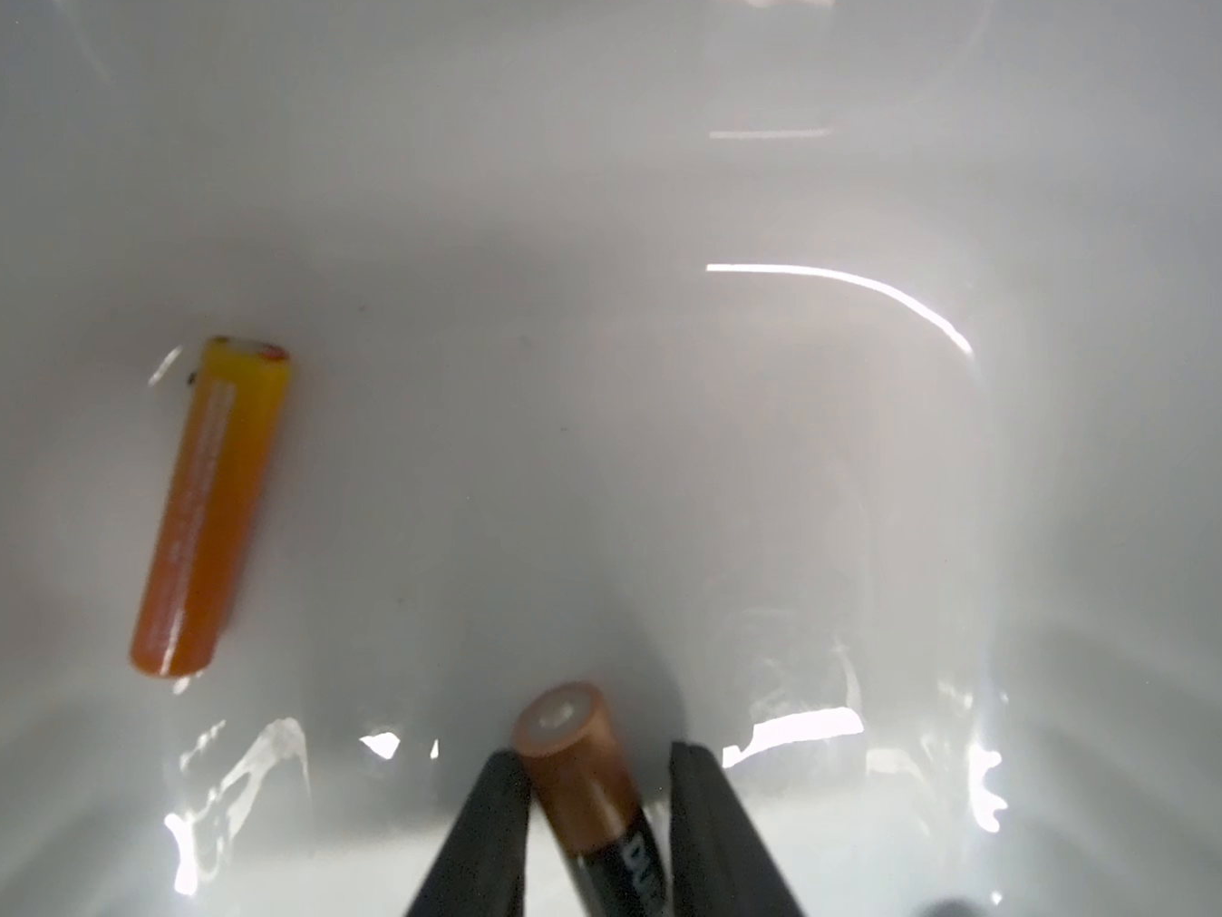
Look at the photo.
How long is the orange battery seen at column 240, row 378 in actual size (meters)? 0.044
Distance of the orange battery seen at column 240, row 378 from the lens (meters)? 0.077
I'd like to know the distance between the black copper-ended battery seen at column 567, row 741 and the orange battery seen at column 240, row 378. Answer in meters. 0.062
